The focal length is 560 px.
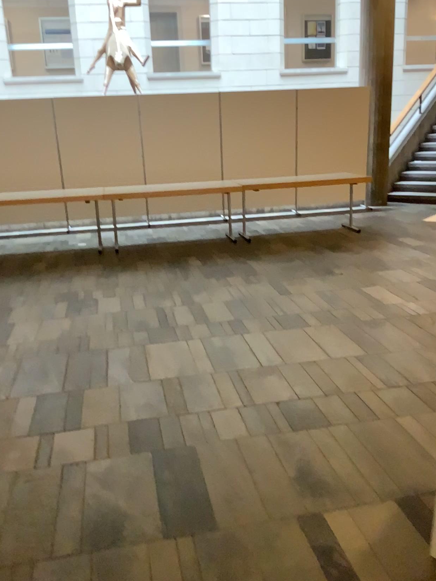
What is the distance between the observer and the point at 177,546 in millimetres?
2065

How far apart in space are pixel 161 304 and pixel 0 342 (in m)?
1.34

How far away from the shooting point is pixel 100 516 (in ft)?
7.35

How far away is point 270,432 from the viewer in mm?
2794

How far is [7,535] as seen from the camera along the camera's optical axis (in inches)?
85.0

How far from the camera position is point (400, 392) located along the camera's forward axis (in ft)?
10.3

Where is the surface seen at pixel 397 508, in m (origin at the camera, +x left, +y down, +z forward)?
(-0.71, 0.86, 2.21)

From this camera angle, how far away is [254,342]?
3.96 m

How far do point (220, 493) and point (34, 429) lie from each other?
3.64ft

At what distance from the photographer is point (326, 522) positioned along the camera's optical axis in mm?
2148

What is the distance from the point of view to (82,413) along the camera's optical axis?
306cm

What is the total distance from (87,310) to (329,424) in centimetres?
259

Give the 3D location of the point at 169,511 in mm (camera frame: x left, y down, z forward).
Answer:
(193, 884, 2254)

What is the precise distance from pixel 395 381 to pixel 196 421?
120cm

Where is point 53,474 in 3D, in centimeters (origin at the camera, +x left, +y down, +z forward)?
(74, 83, 253)

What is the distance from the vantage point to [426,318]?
14.0 ft

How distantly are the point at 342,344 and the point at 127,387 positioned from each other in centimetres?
148

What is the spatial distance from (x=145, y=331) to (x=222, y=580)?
2504 mm
